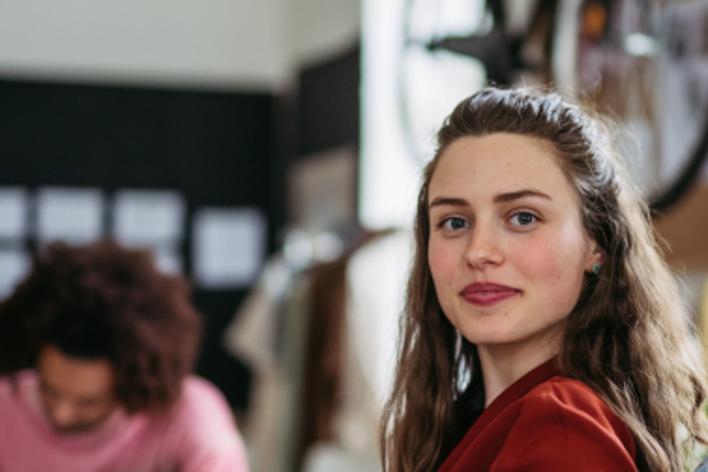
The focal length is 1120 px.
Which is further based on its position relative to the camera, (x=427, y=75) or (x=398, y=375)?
(x=427, y=75)

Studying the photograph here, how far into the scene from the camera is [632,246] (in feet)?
4.17

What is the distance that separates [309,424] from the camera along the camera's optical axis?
3837 millimetres

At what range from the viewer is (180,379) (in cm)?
236

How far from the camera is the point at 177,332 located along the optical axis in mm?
2382

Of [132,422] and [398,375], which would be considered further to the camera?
[132,422]

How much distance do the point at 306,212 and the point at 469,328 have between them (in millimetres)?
3641

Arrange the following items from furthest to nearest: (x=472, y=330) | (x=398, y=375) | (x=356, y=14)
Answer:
(x=356, y=14), (x=398, y=375), (x=472, y=330)

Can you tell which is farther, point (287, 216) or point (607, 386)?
point (287, 216)

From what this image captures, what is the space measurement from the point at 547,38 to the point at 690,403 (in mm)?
1806

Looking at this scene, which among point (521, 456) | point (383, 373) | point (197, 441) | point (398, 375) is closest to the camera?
point (521, 456)

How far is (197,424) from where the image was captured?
2.37 meters

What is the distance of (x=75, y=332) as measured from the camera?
2.27 m

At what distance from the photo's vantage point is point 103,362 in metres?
2.28

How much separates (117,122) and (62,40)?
1.40 ft

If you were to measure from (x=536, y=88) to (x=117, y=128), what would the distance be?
12.8 feet

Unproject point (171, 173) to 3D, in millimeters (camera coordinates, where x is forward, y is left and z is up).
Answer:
(5131, 830, 285)

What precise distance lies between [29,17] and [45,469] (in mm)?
3093

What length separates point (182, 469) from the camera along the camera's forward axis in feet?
7.66

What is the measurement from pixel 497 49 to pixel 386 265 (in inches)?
40.2

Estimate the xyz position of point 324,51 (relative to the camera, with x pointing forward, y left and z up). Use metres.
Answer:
(4.79, 0.12, 0.79)

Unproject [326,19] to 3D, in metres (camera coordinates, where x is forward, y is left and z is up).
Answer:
(4.79, 0.12, 0.92)

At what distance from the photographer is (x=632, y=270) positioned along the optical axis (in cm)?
126
